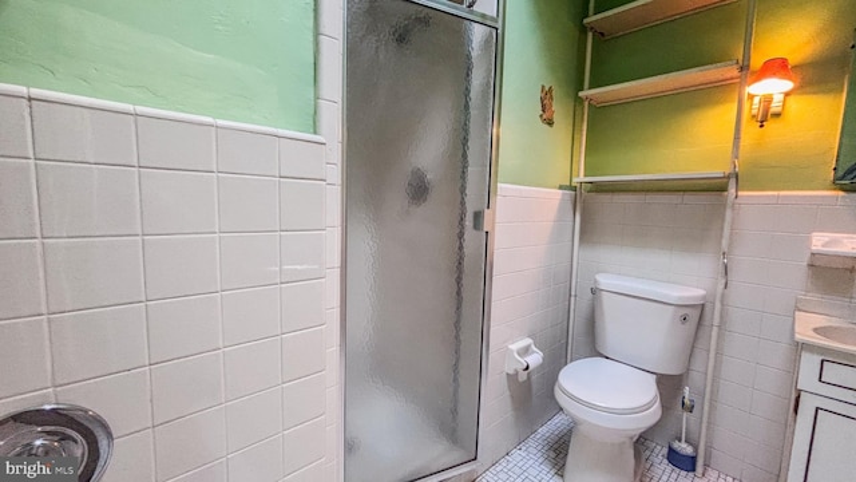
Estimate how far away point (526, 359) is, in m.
1.55
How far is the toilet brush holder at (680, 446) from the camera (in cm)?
157.0
